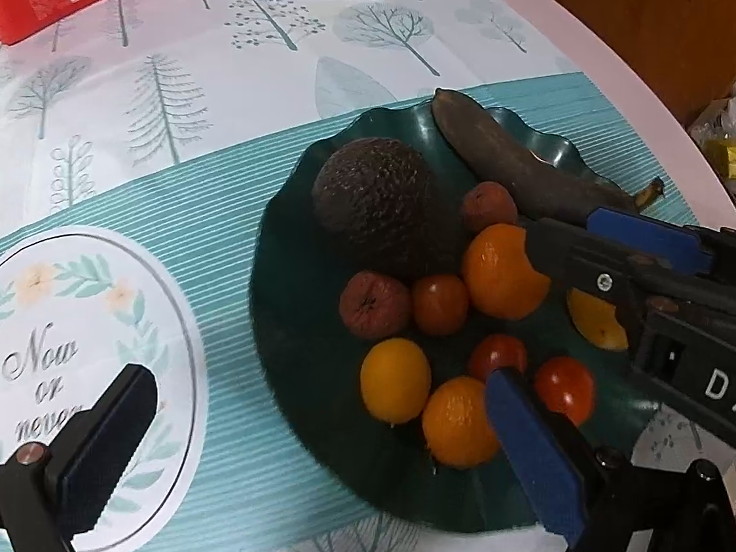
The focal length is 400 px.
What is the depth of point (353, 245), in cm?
17.4
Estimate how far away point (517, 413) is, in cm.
8.8
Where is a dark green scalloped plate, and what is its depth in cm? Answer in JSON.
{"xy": [291, 310], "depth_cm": 18.4}
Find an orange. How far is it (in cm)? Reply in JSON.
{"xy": [456, 422], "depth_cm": 14.2}
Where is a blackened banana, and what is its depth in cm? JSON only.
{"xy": [522, 159], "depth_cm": 20.2}
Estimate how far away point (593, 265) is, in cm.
9.7
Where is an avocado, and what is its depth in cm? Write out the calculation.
Location: (374, 196)
Endpoints: (340, 148), (435, 275)
Span in pixels = sqrt((435 - 340)^2 + (275 - 148)^2) = 159 px
Real span ≈ 7.1 cm
Distance = focal length * real span / span in pixels = 400 * 7.1 / 159 = 17.9 cm
